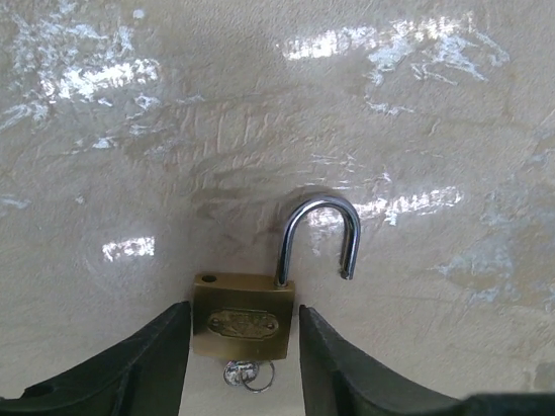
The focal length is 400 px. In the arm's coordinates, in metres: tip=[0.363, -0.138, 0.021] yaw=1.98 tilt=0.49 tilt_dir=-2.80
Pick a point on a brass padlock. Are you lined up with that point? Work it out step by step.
Brass padlock: pixel (243, 319)
Going straight down, the gripper lands at: (243, 311)
Offset right in the picture ≈ -0.001 m
Offset up in the picture ≈ 0.000 m
Picture right, in the arm's axes = (cos(yaw), sin(yaw)) = (cos(1.98), sin(1.98)) = (-0.398, 0.917)
Picture up, in the arm's axes = (-sin(yaw), cos(yaw)) = (-0.917, -0.398)
Move = offset right × picture right + offset up × picture up = -0.001 × (-0.398, 0.917) + 0.000 × (-0.917, -0.398) = (0.000, -0.001) m
Target = tip + move = (0.363, -0.138) + (0.000, -0.001) = (0.363, -0.139) m
Length of the move = √(0.000² + (-0.001)²) = 0.001 m
Lined up (within 0.02 m)? 0.001 < 0.02, so yes
